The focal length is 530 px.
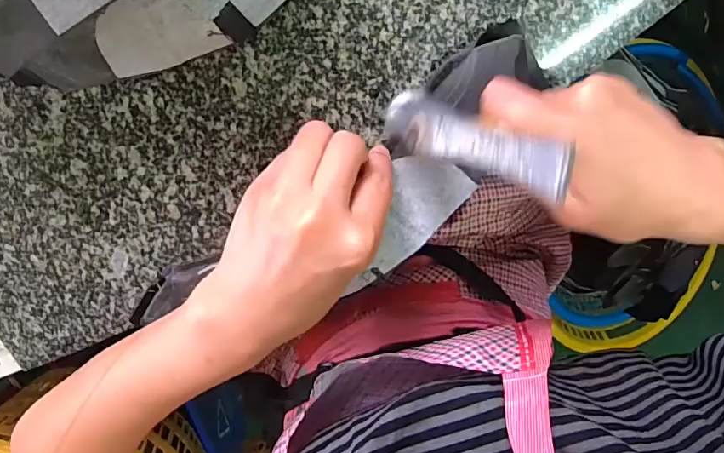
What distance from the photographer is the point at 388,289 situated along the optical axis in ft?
1.540

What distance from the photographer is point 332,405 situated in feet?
1.224

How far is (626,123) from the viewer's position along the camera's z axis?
0.232 m

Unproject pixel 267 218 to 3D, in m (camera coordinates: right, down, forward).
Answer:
(-0.045, -0.004, 0.249)

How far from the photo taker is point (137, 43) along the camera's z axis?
25.3 centimetres

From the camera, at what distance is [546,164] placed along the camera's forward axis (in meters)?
0.188

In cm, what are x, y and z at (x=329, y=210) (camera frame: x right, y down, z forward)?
(-1.5, -0.7, 24.1)

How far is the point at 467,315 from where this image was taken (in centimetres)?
46.5

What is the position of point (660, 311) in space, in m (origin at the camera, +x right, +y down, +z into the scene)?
(0.501, 0.166, 0.765)

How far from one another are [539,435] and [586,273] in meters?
0.743

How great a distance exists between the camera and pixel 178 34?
0.812ft

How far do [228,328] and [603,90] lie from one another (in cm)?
22.4

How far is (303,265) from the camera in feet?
0.812

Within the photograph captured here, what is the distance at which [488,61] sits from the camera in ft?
0.968
